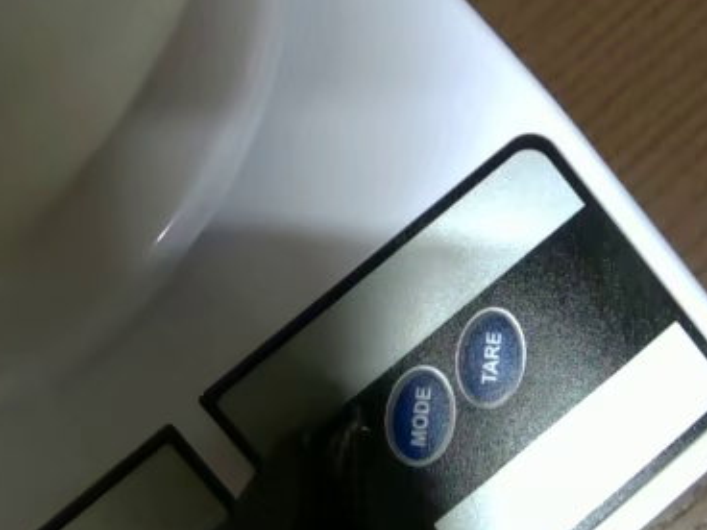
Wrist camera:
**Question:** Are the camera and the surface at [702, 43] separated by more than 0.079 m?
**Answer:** Yes

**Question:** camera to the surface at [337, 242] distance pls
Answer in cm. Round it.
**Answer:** 10 cm

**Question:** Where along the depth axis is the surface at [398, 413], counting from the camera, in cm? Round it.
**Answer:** 10 cm

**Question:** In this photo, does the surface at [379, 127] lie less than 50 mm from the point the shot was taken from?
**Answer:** No

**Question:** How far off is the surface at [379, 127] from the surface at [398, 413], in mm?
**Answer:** 44 mm

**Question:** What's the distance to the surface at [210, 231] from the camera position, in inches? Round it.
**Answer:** 4 in

